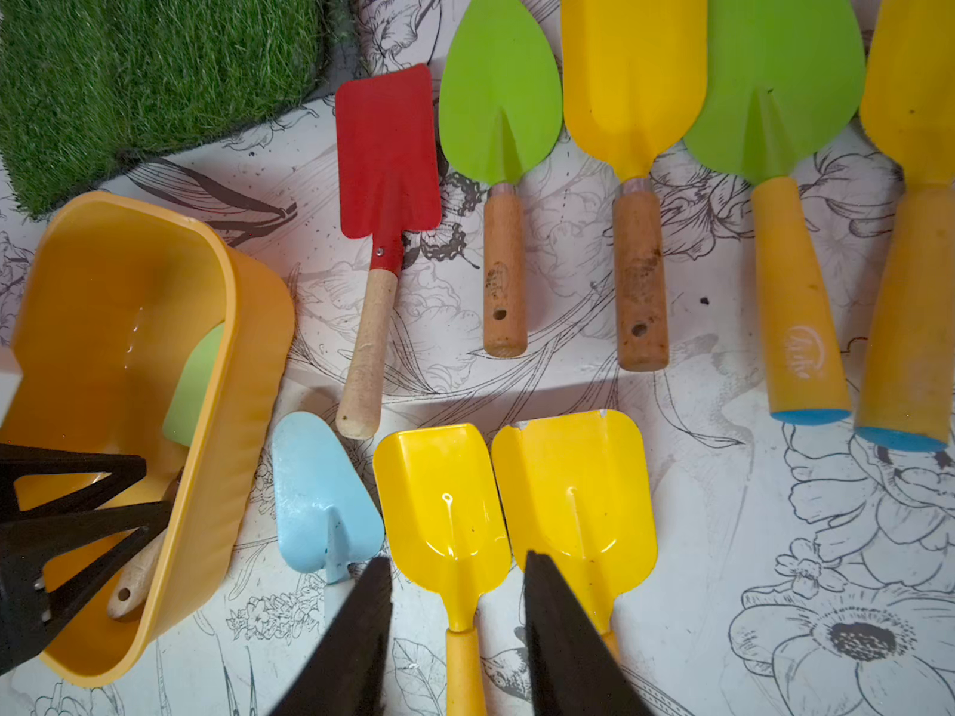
the red shovel seen at (387, 140) depth along approach from fingertips = 207 mm
claw alignment to the red shovel seen at (387, 140) = left by 45 mm, then up by 85 mm
